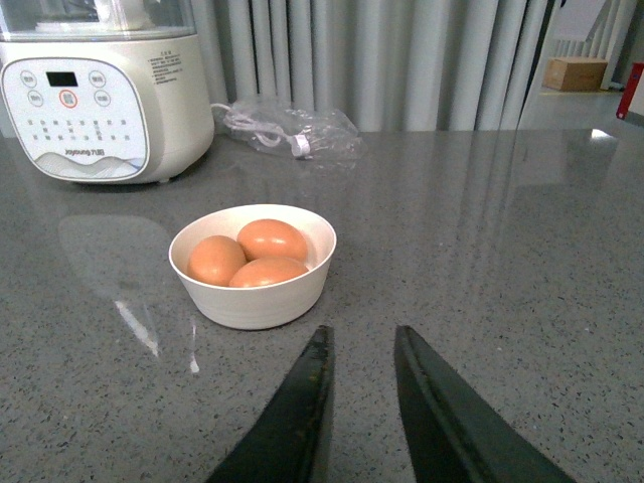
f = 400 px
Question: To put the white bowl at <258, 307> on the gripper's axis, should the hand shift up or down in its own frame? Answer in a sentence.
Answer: For pointing at the white bowl at <258, 307>, the required vertical shift in the gripper frame is down.

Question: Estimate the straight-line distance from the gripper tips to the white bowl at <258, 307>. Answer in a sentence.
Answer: From the end effector fingertips to the white bowl at <258, 307> it is 16.2 cm.

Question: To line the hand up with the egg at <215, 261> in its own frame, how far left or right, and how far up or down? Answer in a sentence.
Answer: The sideways and vertical offset from the gripper's axis to the egg at <215, 261> is 8.3 cm to the left and 7.9 cm down.

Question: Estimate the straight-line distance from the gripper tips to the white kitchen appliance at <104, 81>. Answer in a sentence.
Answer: From the end effector fingertips to the white kitchen appliance at <104, 81> it is 43.0 cm.

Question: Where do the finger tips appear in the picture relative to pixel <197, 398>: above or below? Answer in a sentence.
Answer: In the picture, the finger tips are above pixel <197, 398>.

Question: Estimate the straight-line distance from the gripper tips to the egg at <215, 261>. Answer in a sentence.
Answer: From the end effector fingertips to the egg at <215, 261> it is 19.8 cm.

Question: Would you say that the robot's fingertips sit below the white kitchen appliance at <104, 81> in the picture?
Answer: Yes.

